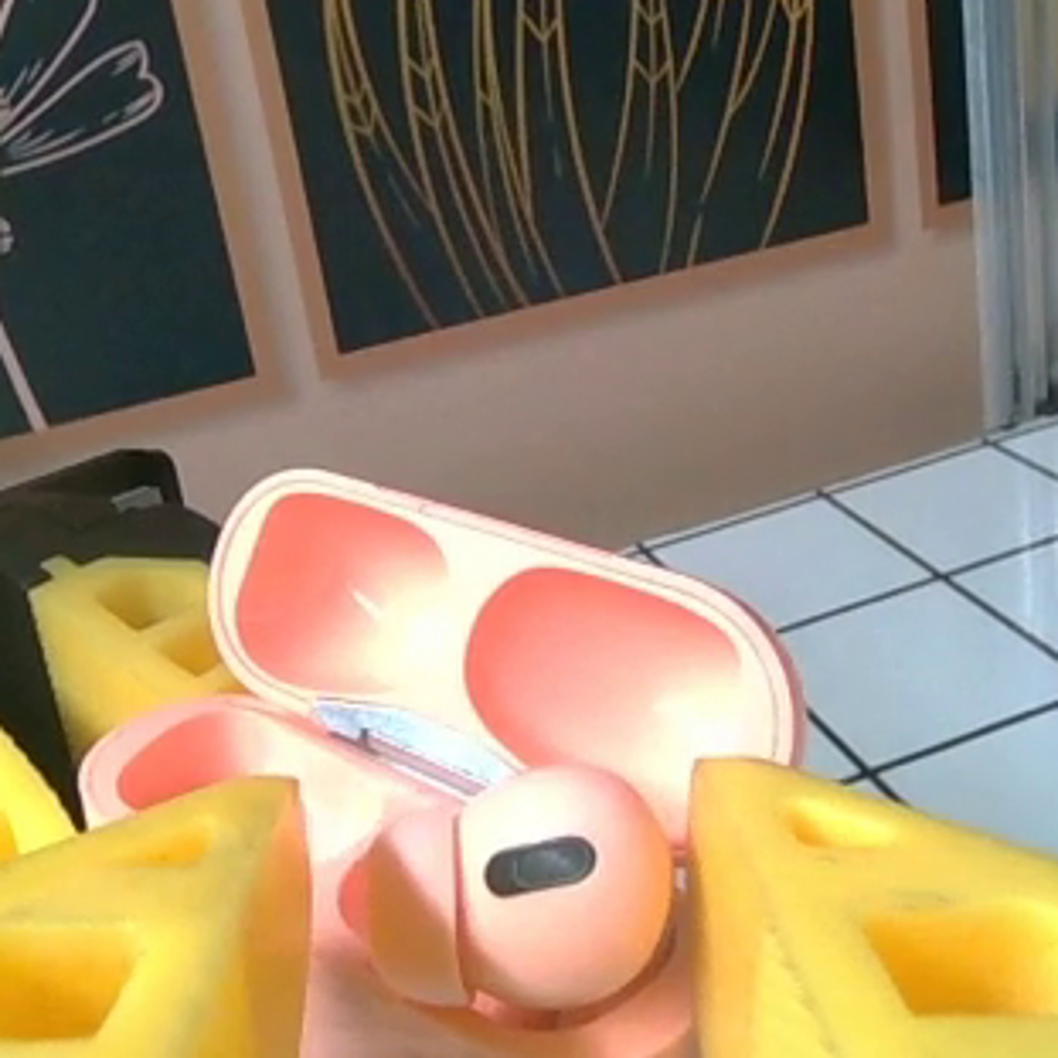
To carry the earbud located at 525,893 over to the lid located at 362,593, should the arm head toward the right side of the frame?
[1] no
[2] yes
1
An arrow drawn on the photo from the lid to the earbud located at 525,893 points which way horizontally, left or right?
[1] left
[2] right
2
